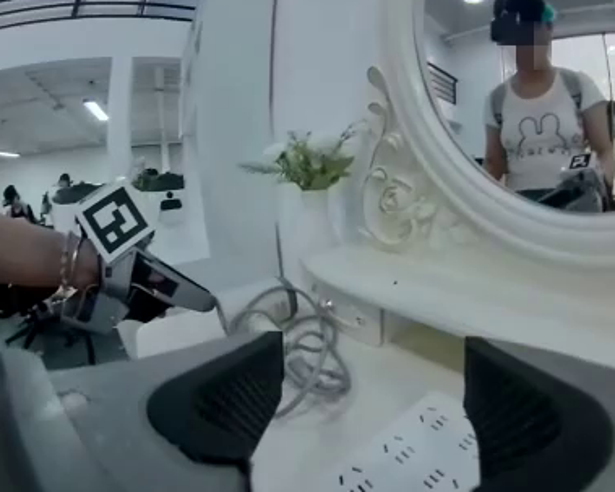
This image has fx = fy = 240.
the point at (335, 283) distance from viewpoint	347mm
the point at (559, 283) camera depth	181mm
the point at (346, 46) depth estimate	417mm
camera proximity the point at (187, 75) vs the point at (377, 179)	the point at (377, 179)
